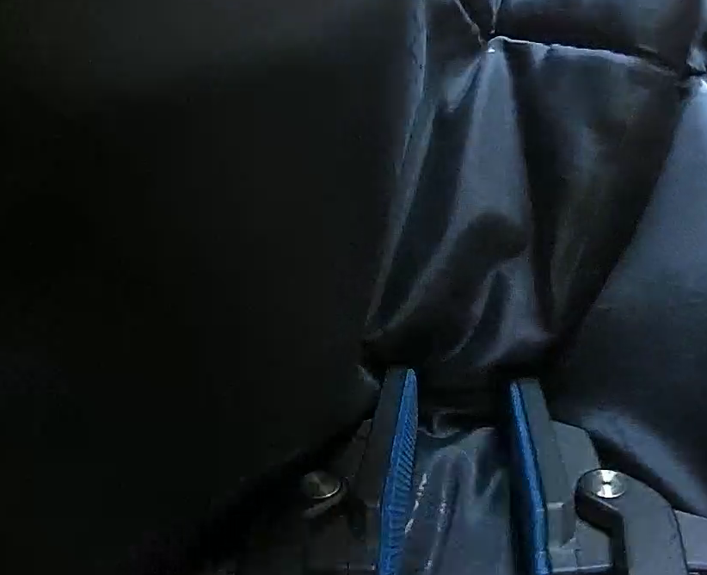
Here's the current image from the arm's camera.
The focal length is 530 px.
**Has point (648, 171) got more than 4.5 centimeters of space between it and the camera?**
Yes

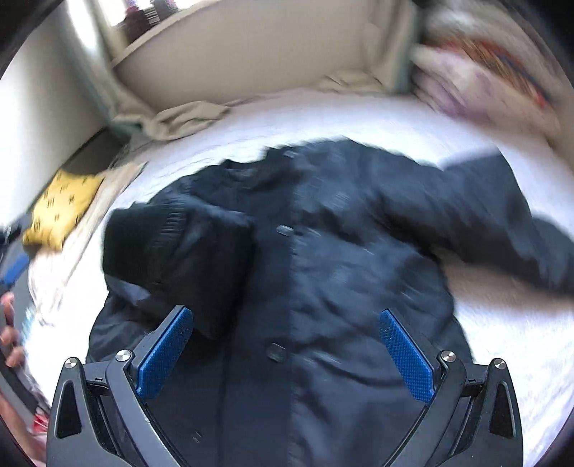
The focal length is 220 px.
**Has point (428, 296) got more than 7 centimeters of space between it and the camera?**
Yes

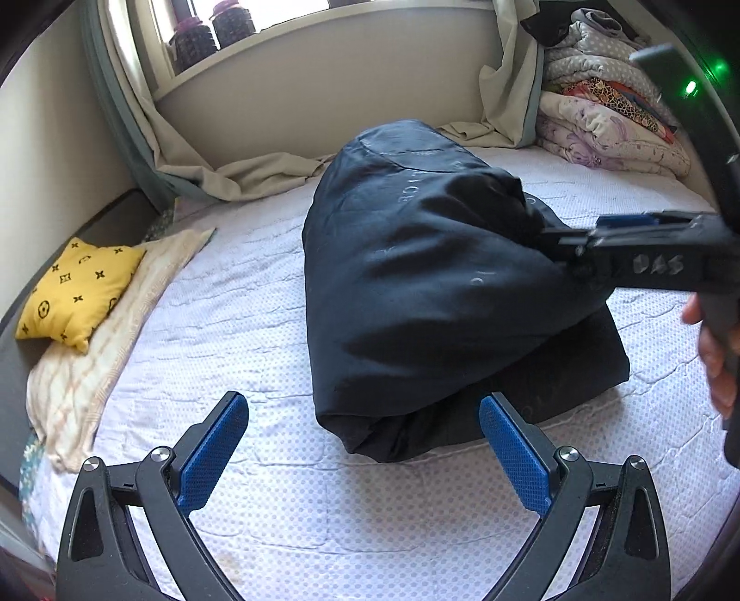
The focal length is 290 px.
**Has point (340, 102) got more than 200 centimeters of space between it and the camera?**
No

